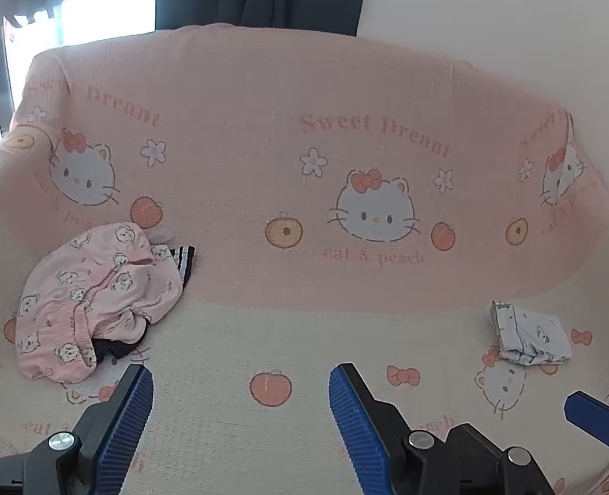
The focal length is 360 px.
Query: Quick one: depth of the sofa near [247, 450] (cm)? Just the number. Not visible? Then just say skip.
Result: 32.3
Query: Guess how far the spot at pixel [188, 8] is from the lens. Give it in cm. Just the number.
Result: 54.0
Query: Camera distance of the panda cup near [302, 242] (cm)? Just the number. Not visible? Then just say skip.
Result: skip
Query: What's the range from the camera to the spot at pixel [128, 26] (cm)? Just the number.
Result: 63.7
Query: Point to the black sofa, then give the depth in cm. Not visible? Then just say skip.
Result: skip
